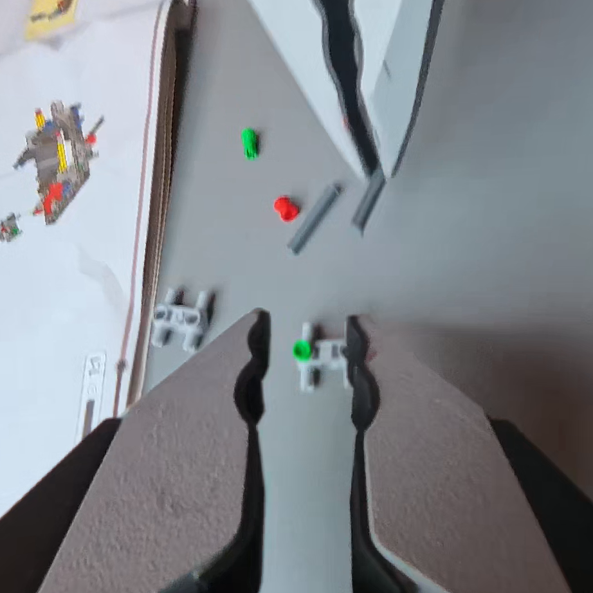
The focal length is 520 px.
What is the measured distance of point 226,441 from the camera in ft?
0.288

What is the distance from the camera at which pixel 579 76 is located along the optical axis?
0.657 ft

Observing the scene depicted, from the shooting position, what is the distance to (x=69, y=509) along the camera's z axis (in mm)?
74

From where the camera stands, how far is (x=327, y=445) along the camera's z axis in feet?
0.570

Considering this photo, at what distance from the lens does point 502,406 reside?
159 millimetres

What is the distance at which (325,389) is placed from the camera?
18.3cm

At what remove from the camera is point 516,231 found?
0.183m

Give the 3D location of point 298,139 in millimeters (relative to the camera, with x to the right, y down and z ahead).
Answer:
(2, -65, 238)

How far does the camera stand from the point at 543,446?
0.149 metres

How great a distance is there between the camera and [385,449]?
0.279 feet
